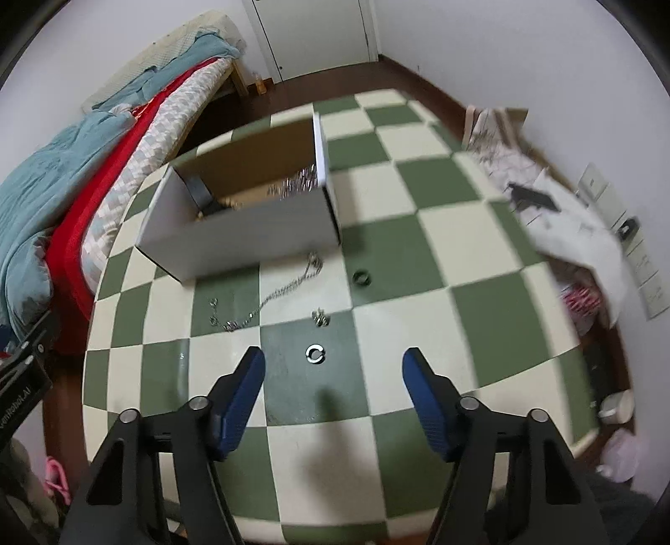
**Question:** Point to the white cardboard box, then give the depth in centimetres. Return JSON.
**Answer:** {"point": [251, 239], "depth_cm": 19.9}

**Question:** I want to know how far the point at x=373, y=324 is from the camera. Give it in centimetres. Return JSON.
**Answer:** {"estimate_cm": 18.6}

